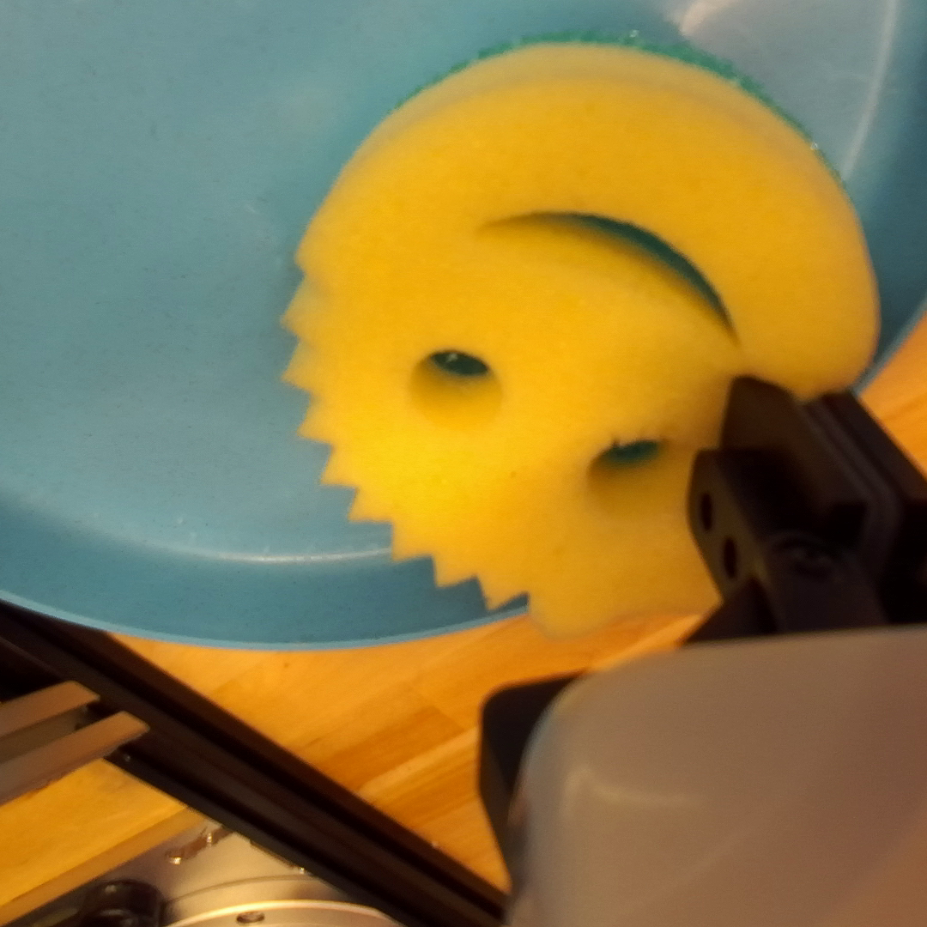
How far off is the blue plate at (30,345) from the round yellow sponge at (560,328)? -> ~110 mm
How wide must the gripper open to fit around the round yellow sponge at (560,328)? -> ~74 mm
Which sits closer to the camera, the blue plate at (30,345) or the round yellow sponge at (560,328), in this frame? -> the round yellow sponge
